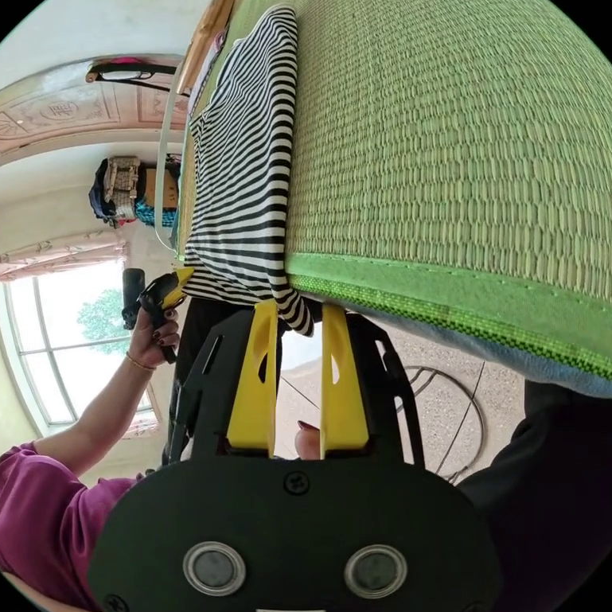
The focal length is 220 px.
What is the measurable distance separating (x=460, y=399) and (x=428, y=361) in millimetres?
154

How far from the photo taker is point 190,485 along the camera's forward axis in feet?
0.131

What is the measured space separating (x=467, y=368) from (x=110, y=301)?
145.80 inches

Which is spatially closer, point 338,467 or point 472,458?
point 338,467

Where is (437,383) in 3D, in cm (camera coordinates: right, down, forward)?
(40.1, 23.2, 58.8)

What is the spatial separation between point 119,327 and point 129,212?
174.0 cm

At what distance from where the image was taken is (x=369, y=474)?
45 mm

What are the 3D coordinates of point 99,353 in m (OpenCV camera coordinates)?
(-3.131, 0.716, 2.450)

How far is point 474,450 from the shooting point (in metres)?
0.476

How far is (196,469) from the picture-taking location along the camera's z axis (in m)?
0.044

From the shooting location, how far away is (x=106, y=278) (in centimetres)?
227.0

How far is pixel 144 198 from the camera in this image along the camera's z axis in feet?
5.688

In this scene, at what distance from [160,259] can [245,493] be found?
10.724 feet

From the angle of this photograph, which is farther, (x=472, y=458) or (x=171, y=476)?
(x=472, y=458)

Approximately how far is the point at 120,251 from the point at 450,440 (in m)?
3.453

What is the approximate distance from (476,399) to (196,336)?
0.712 m

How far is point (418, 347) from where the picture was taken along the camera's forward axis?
2.105 ft

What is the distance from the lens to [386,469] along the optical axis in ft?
0.151

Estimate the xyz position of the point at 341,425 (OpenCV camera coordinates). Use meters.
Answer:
(0.011, 0.037, 0.064)

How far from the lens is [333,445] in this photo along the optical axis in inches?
2.33
